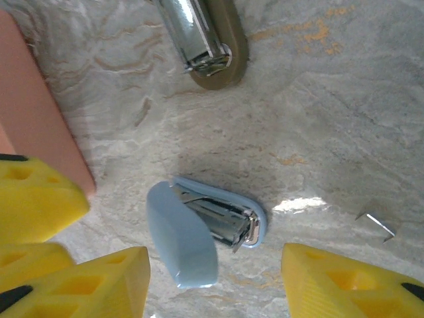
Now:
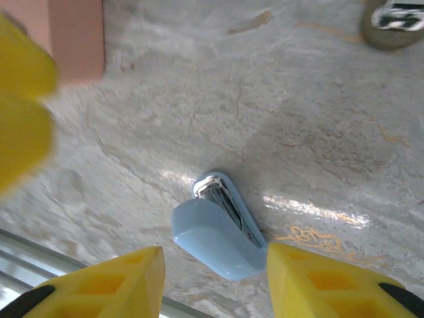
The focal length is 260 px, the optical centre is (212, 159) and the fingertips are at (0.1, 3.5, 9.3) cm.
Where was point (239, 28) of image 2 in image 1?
[139, 119]
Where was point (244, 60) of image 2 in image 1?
[153, 141]
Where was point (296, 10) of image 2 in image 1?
[160, 87]
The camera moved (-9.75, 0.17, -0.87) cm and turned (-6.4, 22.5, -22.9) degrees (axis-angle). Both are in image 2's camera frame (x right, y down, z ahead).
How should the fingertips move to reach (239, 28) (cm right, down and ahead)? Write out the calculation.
Match in image 1: (139, 119)
Lens distortion: small
With the camera's turn undone = (139, 119) rotated by (6.4, -22.5, 22.9) degrees = (42, 22)
Parallax in x = 42 - 239 = -197 px
Pixels from centre = 42 - 212 = -170 px
Depth = (focal length * move right - pixels from centre * move ahead) / parallax = (260 * (-9.75) - (-170) * (-0.87)) / (-197) = (-2535 - 147.9) / (-197) = -2682.9 / (-197) = 13.6 cm
Right of the camera = (x - centre x) * depth / focal length = (239 - 212) * 13.6 / 260 = 1.4 cm
Down from the camera = (y - centre y) * depth / focal length = (28 - 159) * 13.6 / 260 = -6.9 cm
From the fingertips = (right, down, depth) - fingertips = (1.4, -6.9, 13.6) - (0.1, 3.5, 9.3) = (1.3, -10.4, 4.3) cm
Is that point where the fingertips would close? no
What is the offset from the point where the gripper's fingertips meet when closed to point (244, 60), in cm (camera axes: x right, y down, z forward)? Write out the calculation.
Match in image 1: (153, 141)
Lens distortion: small
With the camera's turn undone = (153, 141) rotated by (6.4, -22.5, 22.9) degrees = (50, 56)
Parallax in x = 50 - 244 = -194 px
Pixels from centre = 50 - 212 = -162 px
Depth = (focal length * move right - pixels from centre * move ahead) / parallax = (260 * (-9.75) - (-162) * (-0.87)) / (-194) = (-2535 - 140.94) / (-194) = -2675.94 / (-194) = 13.8 cm
Right of the camera = (x - centre x) * depth / focal length = (244 - 212) * 13.8 / 260 = 1.7 cm
Down from the camera = (y - centre y) * depth / focal length = (60 - 159) * 13.8 / 260 = -5.3 cm
From the fingertips = (right, down, depth) - fingertips = (1.7, -5.3, 13.8) - (0.1, 3.5, 9.3) = (1.6, -8.8, 4.5) cm
Is that point where the fingertips would close? no
